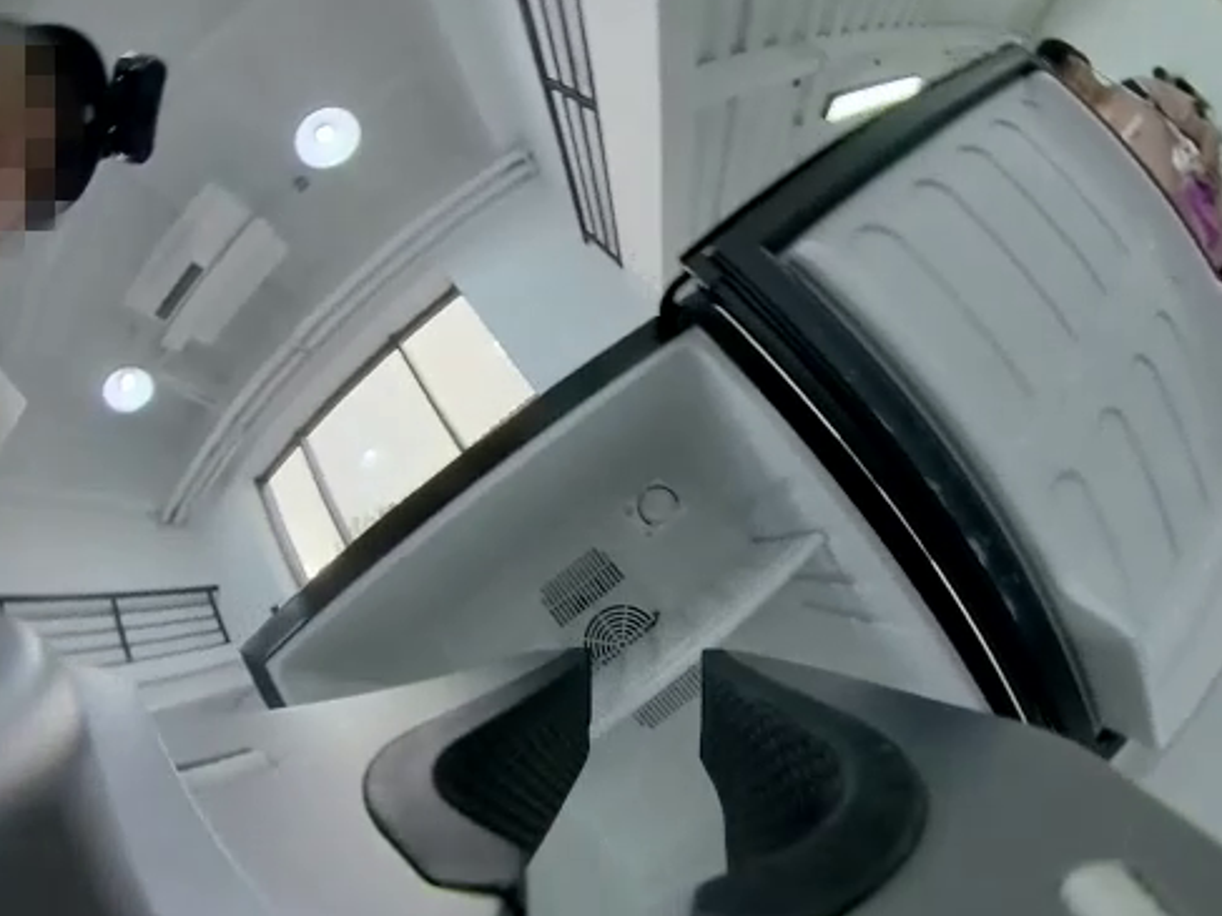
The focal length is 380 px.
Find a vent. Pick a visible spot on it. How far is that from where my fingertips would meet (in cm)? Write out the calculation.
Where the fingertips would meet: at (619, 647), depth: about 10.7 cm
Vent: at (593, 578), depth: about 39.5 cm
Ahead = object depth - fingertip depth = 39.5 - 10.7 = 28.8 cm
Right of the fingertips: about -4.6 cm
Down from the fingertips: about 6.4 cm
Straight-line distance = sqrt(ahead^2 + right^2 + down^2) = sqrt(28.8^2 + (-4.6)^2 + 6.4^2) = 29.9 cm
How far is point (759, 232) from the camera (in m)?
0.175
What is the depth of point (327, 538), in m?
3.339
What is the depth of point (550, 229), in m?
3.352
